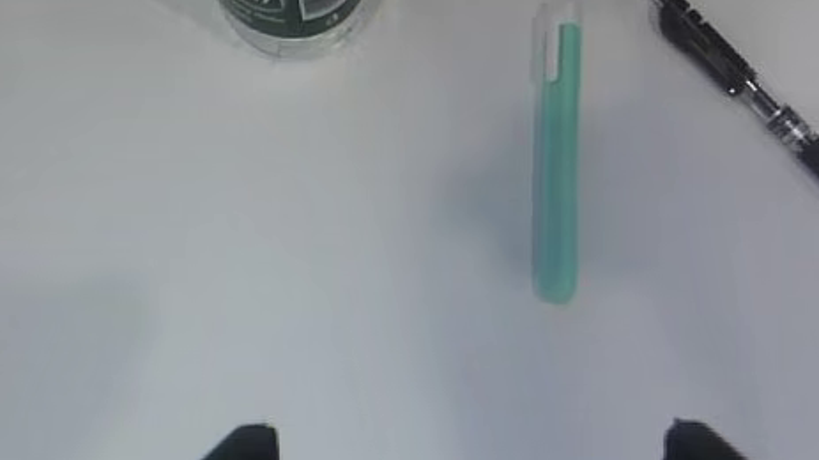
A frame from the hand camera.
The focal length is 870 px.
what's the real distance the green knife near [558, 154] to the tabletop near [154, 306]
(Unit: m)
0.170

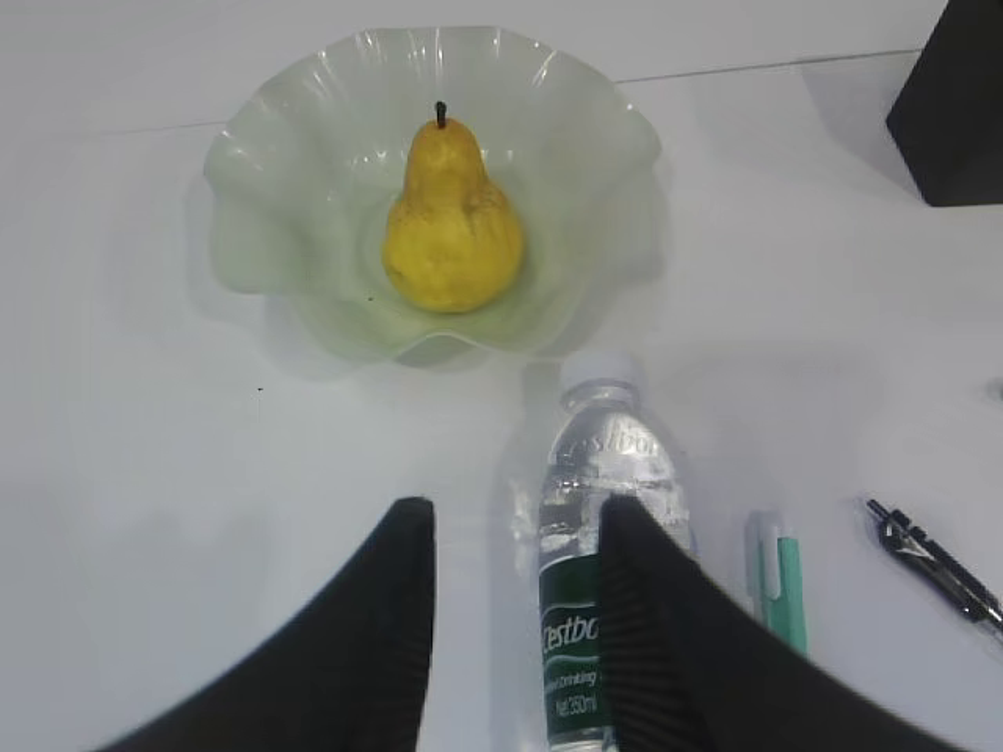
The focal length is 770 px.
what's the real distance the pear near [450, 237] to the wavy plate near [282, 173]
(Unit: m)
0.114

